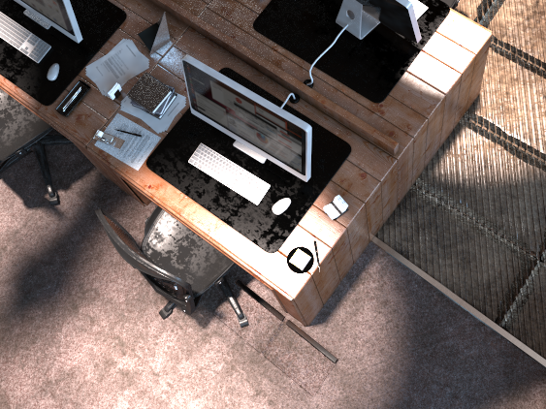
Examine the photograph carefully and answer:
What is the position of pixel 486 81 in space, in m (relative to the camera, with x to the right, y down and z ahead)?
(1.28, -0.74, 5.12)

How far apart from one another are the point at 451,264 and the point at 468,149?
69cm

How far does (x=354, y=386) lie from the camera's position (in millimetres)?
4682

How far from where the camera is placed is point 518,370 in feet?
15.0

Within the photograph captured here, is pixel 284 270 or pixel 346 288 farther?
pixel 346 288

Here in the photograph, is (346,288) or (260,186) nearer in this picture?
(260,186)

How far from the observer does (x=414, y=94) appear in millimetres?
4354

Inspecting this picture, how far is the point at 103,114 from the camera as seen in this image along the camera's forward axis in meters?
4.56

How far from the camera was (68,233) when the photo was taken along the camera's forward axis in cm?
517

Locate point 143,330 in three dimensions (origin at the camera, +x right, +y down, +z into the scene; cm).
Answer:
(-73, 71, 492)

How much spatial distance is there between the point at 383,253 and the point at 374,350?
1.77 ft

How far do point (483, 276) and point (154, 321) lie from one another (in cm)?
185

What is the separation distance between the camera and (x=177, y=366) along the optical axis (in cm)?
484

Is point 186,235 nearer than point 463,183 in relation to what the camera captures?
Yes

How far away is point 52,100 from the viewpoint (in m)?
4.61

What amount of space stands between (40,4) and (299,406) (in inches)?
100

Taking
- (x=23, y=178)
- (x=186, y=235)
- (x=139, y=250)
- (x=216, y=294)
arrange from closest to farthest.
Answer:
(x=139, y=250) → (x=186, y=235) → (x=216, y=294) → (x=23, y=178)

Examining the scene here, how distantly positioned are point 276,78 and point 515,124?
1534 mm

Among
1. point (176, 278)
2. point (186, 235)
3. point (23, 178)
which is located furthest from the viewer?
point (23, 178)

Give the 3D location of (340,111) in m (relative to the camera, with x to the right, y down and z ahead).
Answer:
(0.34, -0.46, 4.28)

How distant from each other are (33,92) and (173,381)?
69.0 inches

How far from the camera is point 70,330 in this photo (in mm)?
4983

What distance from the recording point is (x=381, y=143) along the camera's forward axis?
4.23 m
